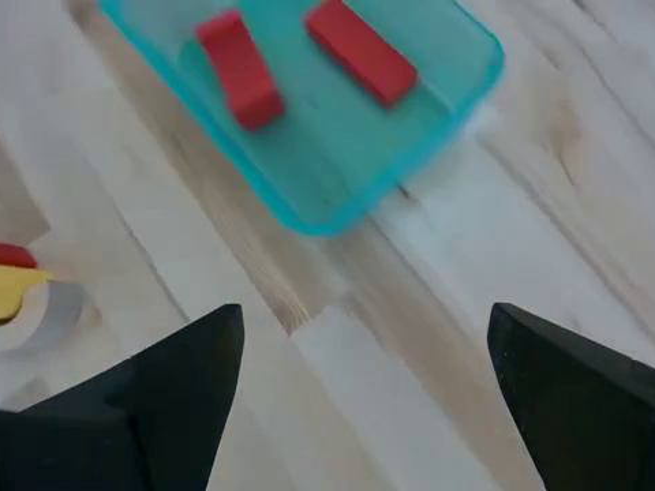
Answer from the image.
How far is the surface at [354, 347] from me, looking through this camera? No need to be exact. About 10 inches from the camera.
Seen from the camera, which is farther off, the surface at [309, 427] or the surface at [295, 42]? The surface at [295, 42], I'd say.
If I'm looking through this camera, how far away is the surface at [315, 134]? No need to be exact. 11 inches, roughly.
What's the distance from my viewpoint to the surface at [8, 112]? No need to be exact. The surface at [8, 112] sits about 12 inches away.
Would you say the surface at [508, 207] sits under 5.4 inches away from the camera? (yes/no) no
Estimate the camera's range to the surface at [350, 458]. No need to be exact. 9 inches or so.
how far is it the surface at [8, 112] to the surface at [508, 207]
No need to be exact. Around 13 inches.
